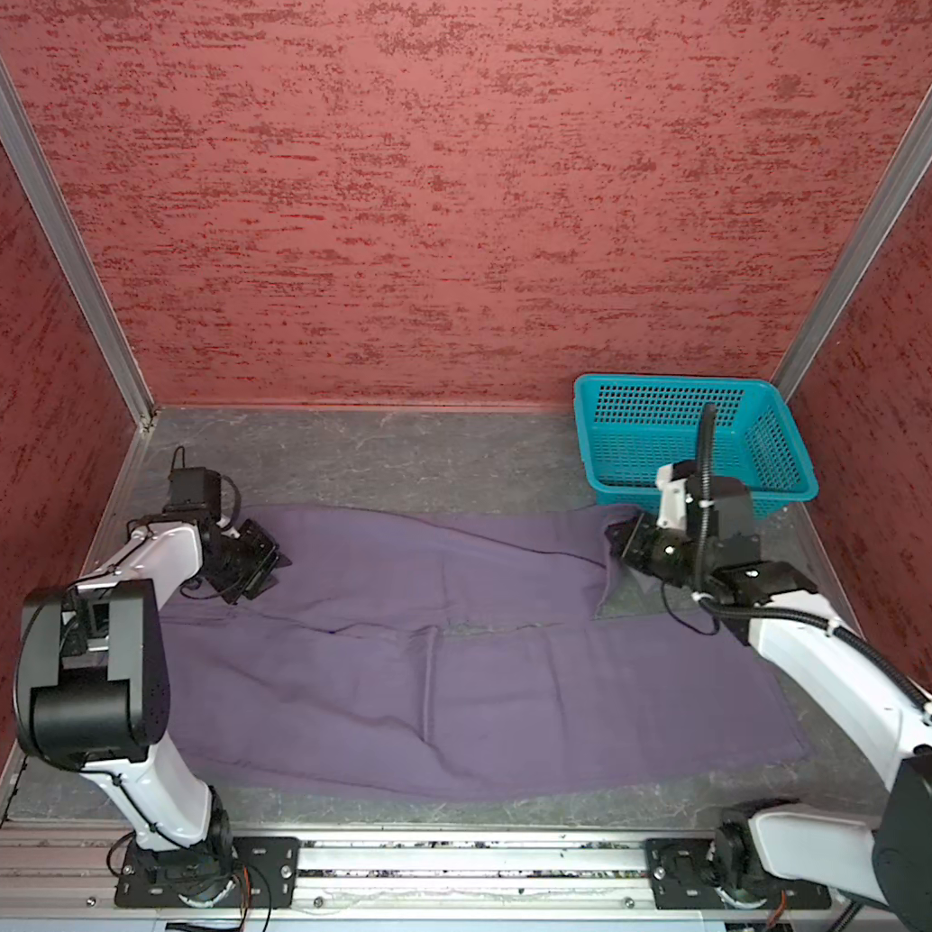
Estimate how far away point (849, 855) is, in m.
0.524
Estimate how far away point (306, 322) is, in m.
1.120
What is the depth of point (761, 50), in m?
0.802
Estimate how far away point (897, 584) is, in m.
0.941
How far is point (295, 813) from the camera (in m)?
0.799
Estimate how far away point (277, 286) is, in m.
1.061
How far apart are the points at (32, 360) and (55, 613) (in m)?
0.590
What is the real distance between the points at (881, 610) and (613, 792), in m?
0.508
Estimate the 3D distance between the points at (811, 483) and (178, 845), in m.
0.977
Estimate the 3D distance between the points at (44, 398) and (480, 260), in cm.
68.6
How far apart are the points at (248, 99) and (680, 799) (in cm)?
104.4
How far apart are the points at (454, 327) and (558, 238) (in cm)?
23.0
